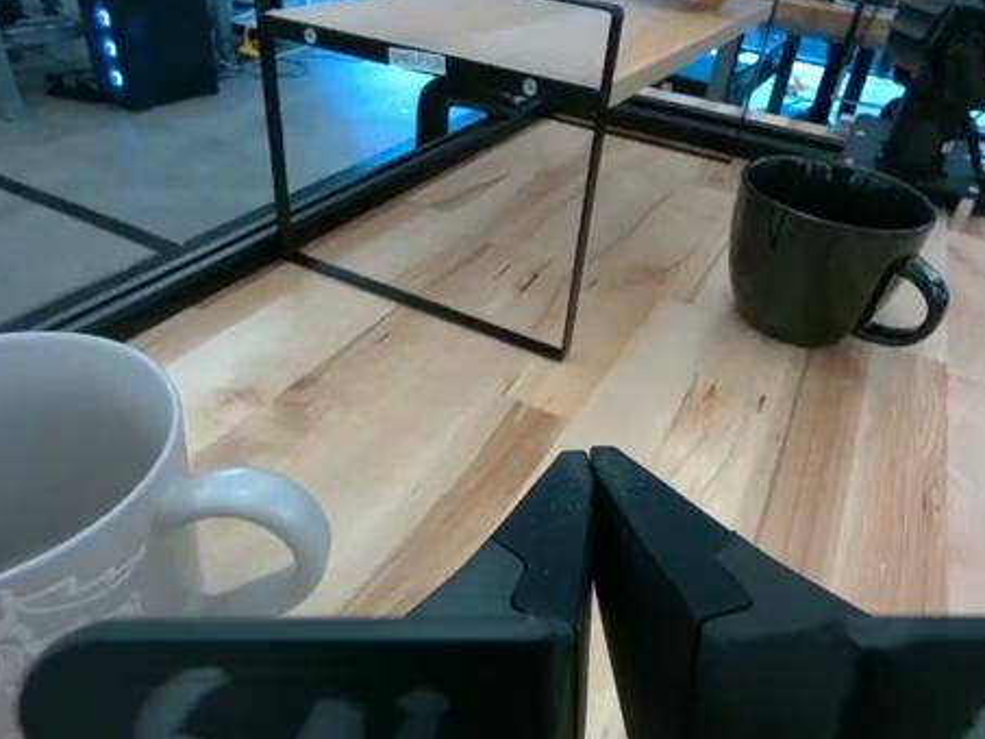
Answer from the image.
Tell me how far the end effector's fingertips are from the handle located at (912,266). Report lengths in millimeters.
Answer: ~352 millimeters
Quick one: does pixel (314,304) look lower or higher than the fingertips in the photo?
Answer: Higher
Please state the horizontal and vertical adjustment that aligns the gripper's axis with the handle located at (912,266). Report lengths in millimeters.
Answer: Right: 205 millimeters, then down: 29 millimeters
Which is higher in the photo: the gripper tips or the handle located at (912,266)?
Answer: The handle located at (912,266)
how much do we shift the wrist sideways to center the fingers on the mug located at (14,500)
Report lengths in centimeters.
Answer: Left: 18.1 centimeters
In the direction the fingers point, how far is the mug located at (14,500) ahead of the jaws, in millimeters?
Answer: ~107 millimeters
